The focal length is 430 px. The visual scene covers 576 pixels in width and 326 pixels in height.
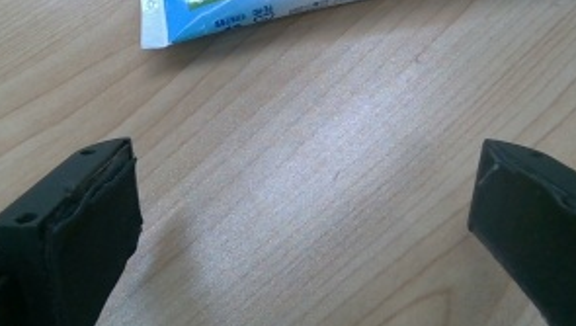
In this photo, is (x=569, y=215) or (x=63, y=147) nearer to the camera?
(x=569, y=215)

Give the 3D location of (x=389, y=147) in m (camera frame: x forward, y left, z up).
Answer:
(0.128, -0.030, 0.005)

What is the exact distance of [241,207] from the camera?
0.396 feet

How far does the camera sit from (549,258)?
76mm

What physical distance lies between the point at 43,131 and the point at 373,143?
10.2cm

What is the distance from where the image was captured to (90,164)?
83mm

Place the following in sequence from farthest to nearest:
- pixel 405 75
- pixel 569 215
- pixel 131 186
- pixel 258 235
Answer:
pixel 405 75 → pixel 258 235 → pixel 131 186 → pixel 569 215

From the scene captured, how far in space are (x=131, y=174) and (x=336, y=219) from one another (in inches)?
2.23

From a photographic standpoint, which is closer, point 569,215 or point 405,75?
point 569,215

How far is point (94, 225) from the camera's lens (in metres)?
0.078

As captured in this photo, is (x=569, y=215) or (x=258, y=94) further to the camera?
(x=258, y=94)

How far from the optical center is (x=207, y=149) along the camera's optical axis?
12.8 cm

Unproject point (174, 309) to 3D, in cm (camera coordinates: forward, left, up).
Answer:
(11.0, 3.0, -3.8)

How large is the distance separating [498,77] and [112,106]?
0.125 metres

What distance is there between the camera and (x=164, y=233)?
0.118m

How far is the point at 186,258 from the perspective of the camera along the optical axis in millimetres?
115

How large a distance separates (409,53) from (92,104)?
104 millimetres

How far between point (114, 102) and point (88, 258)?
0.071 meters

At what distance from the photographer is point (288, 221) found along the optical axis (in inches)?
4.69

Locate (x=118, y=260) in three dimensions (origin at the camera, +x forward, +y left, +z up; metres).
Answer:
(0.088, 0.036, -0.021)

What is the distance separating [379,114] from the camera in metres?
0.133

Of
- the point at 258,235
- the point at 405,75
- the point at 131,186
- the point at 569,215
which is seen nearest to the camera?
the point at 569,215

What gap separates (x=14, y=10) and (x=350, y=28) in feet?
0.392
